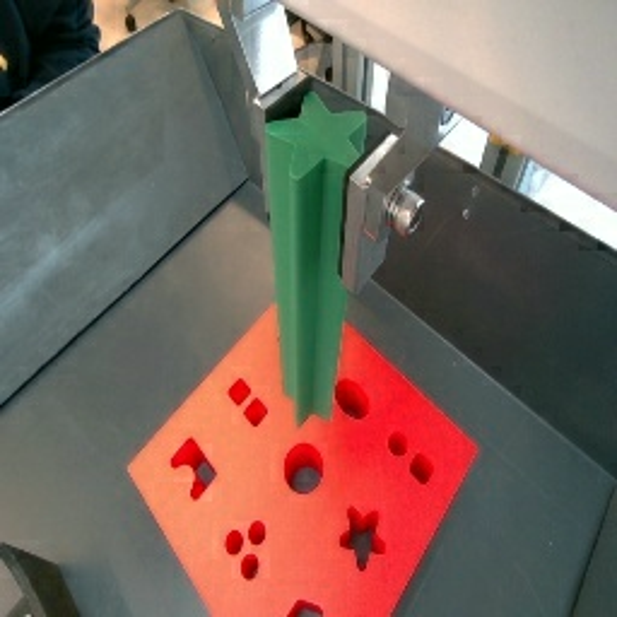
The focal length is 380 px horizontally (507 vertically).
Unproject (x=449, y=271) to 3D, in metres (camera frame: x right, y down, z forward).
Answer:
(0.163, -0.031, 0.413)

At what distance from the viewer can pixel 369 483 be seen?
1.080 feet

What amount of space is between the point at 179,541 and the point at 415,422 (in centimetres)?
22.3

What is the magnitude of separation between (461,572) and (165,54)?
1.941ft

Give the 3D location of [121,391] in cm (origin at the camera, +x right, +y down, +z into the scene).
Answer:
(-21.2, 7.4, 44.0)

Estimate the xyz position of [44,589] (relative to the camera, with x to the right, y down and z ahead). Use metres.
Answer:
(-0.216, 0.178, 0.314)

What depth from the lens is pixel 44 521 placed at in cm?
37.8

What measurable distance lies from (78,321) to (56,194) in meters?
0.123

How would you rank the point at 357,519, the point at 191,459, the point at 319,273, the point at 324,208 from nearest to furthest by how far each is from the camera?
1. the point at 324,208
2. the point at 319,273
3. the point at 357,519
4. the point at 191,459

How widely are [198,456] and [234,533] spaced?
80 mm

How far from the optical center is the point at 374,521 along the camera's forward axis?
0.328 m

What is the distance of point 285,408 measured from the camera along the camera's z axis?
365mm

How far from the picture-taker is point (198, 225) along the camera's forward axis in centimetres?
55.6

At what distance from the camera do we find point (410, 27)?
72 millimetres

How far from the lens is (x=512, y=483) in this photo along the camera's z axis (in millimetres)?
369

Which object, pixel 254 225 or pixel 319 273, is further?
pixel 254 225

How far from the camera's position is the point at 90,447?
41.2 centimetres

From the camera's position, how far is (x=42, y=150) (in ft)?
1.505

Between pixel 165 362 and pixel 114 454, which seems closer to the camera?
pixel 114 454

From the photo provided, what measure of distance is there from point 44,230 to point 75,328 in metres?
0.098

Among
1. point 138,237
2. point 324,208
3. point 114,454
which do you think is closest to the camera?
point 324,208

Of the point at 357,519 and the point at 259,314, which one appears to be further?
the point at 259,314

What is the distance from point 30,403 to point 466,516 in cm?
49.1
